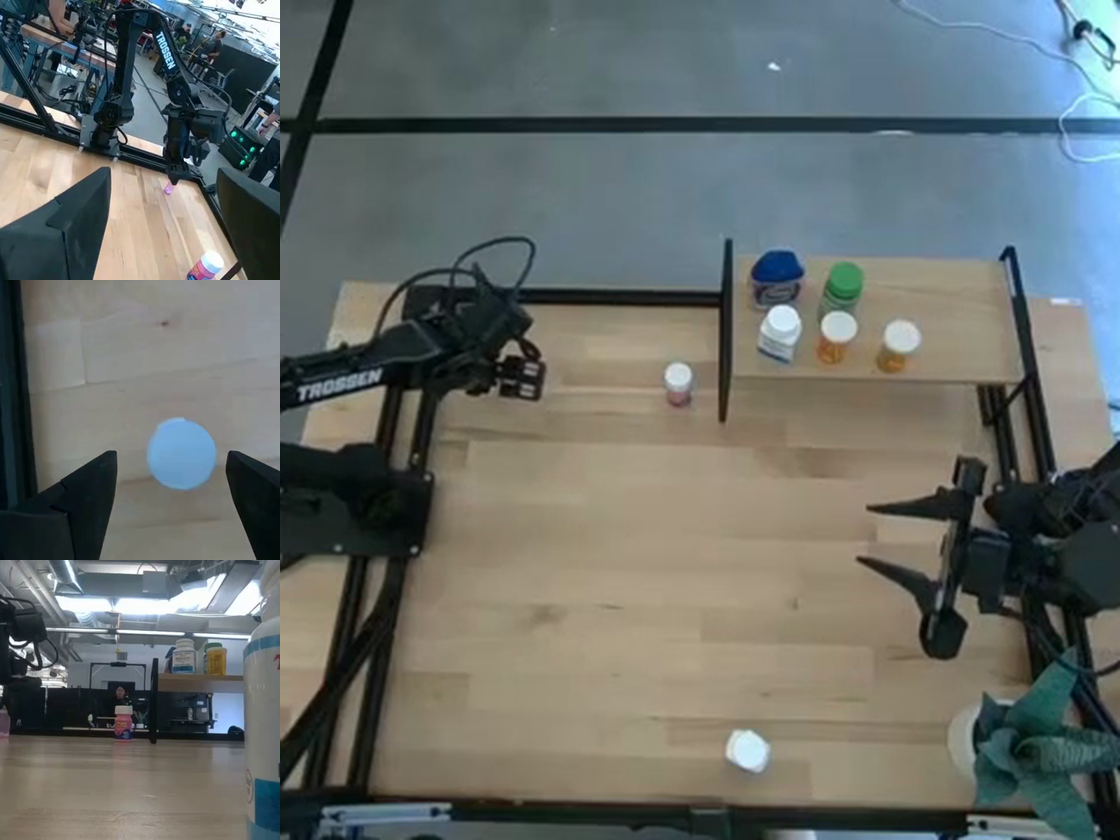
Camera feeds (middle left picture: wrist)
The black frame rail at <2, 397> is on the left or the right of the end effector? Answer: Left.
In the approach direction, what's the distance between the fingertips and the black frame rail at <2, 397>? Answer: 67 millimetres.
